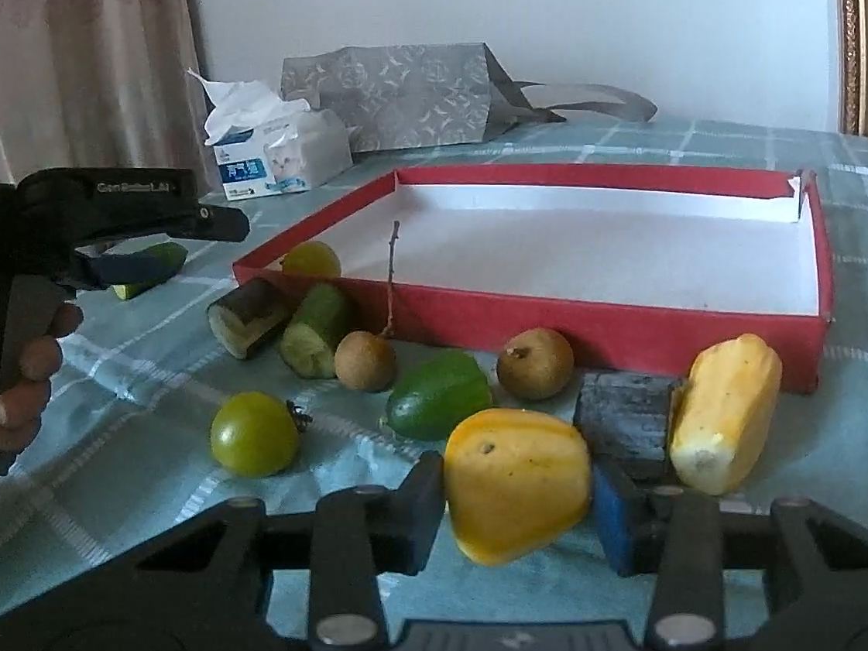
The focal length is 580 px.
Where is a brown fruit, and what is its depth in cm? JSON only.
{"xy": [534, 361], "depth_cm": 21.9}
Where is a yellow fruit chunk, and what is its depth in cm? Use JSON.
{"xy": [513, 467], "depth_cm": 12.5}
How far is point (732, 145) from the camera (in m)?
0.539
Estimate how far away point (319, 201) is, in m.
0.525
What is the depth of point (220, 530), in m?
0.077
